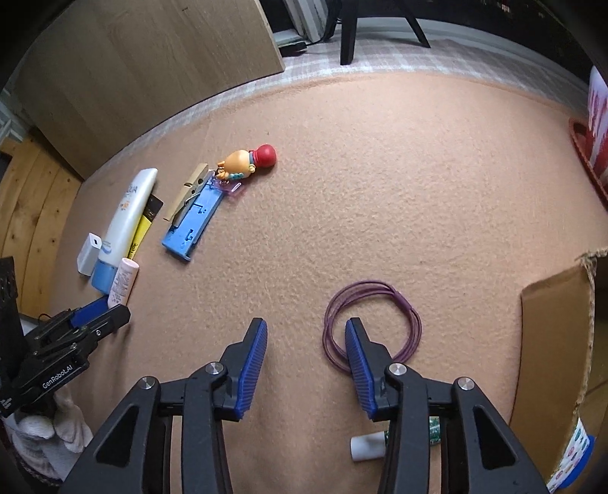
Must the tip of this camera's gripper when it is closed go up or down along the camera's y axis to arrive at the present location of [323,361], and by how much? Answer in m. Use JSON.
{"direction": "down", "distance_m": 0.019}

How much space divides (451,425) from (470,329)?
7.1 cm

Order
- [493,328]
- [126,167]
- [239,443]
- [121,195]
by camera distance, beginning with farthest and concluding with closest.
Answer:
[126,167] > [121,195] > [239,443] > [493,328]

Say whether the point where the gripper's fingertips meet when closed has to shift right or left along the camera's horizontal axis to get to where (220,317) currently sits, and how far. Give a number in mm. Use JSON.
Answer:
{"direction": "left", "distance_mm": 58}

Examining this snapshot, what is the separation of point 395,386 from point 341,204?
4.48 inches

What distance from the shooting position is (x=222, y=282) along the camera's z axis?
0.514 ft

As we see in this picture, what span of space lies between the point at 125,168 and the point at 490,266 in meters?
0.459

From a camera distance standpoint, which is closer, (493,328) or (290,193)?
(493,328)

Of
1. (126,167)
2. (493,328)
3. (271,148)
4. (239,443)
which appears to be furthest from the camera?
(126,167)

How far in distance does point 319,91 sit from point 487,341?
256 mm

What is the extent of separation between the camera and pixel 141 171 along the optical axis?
0.209 meters

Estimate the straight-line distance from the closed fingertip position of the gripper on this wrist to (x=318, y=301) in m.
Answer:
0.017

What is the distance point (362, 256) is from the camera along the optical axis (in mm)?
135

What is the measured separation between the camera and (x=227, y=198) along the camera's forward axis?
0.178 meters

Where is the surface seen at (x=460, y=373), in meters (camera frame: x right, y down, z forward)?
(0.088, 0.062, 0.100)

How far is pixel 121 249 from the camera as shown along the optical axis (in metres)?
0.182

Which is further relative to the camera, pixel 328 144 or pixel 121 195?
pixel 121 195

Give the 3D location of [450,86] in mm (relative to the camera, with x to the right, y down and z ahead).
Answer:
(151, -183, 155)

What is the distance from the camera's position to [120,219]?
18.4 centimetres

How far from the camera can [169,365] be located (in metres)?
0.151

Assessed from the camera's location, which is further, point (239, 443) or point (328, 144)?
point (328, 144)

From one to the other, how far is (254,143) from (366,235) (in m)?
0.135

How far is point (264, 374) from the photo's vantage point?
131mm

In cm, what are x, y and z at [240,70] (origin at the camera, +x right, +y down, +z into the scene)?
(-8.5, -25.6, 22.5)

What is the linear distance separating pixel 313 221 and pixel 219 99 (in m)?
0.251

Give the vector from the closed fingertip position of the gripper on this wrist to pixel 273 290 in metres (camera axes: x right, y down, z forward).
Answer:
(-0.020, -0.019, 0.015)

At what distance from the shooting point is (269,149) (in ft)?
0.541
